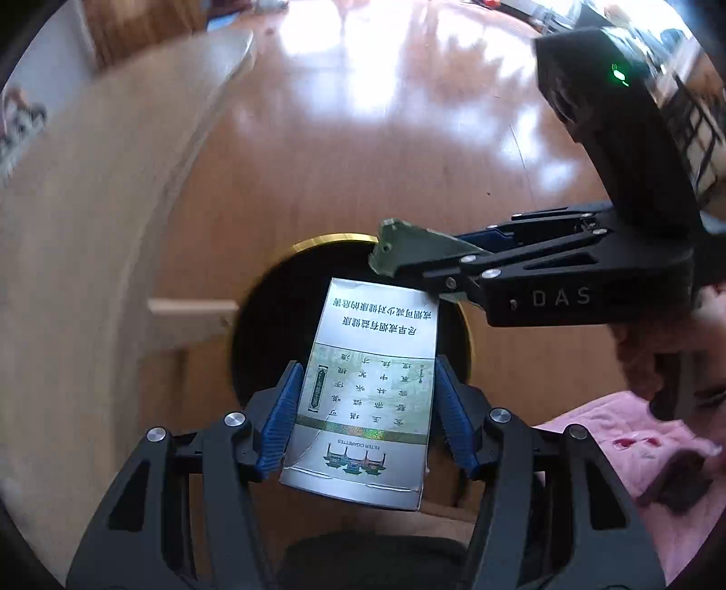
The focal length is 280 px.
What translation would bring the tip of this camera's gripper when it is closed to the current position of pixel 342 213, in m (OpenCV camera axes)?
(-0.038, -0.183, 0.369)

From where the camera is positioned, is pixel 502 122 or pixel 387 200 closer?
pixel 387 200

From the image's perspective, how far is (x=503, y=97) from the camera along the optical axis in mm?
666

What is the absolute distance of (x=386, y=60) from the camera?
681 millimetres

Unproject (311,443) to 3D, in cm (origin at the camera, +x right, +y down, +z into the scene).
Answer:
(-2.0, 5.7, 9.4)

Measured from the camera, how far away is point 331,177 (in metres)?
0.523

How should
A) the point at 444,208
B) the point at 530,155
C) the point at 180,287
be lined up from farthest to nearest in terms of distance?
the point at 530,155
the point at 444,208
the point at 180,287

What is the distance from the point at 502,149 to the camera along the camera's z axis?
22.84 inches

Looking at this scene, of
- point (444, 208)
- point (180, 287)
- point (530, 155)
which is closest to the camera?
point (180, 287)

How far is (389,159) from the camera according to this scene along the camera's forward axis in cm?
54.2

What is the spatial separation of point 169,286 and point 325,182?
0.367 m

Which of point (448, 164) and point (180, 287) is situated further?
point (448, 164)

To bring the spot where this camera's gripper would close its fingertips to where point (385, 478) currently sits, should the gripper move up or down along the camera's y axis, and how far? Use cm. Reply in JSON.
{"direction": "down", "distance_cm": 3.5}

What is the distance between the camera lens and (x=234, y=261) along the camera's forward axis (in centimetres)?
46.4

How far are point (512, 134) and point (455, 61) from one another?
0.429 m

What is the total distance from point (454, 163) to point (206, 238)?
1.787ft

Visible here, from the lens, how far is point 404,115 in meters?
0.590

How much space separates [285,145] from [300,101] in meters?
0.177

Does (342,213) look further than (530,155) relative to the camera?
No

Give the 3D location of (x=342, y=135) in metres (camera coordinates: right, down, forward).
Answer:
(-0.049, -0.359, 0.559)

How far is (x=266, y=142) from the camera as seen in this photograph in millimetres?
546

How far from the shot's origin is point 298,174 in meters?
0.522

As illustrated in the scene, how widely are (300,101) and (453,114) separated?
16.11 inches

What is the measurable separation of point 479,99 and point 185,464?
37.61 inches

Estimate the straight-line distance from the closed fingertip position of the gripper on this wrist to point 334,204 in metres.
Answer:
0.428

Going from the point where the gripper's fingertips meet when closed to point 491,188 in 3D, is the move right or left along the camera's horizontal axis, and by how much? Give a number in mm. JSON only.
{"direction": "right", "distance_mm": 281}

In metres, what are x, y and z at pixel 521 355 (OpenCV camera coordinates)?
(0.276, 0.108, 0.425)
